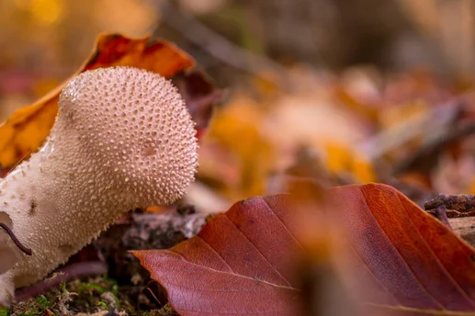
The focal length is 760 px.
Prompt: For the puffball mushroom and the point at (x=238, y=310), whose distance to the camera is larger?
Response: puffball mushroom

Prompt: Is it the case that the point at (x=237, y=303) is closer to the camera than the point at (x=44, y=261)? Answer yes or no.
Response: Yes.

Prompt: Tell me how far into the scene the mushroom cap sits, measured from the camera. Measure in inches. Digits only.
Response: 5.7

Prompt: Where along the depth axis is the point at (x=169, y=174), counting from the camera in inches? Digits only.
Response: 5.8

